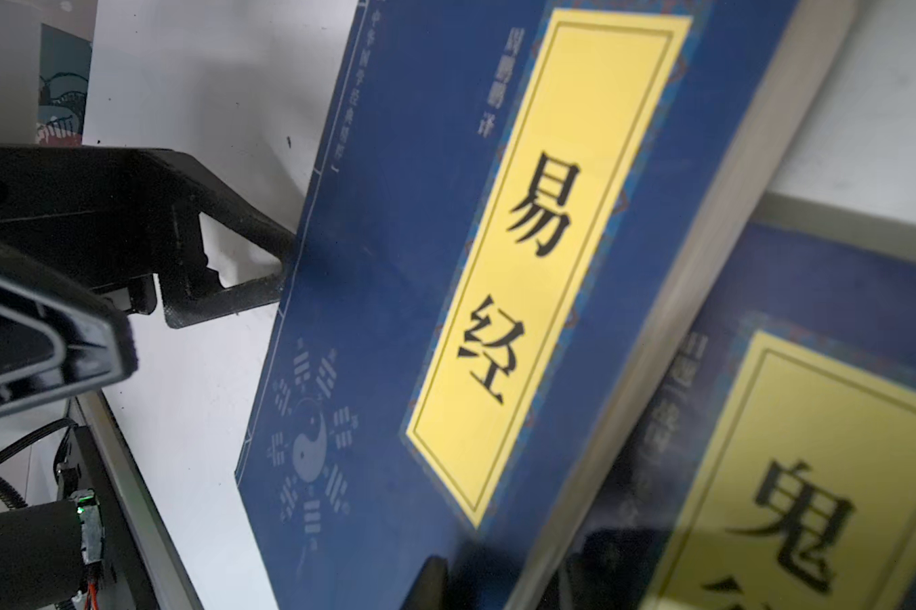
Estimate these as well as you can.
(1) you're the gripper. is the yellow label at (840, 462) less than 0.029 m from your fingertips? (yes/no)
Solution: no
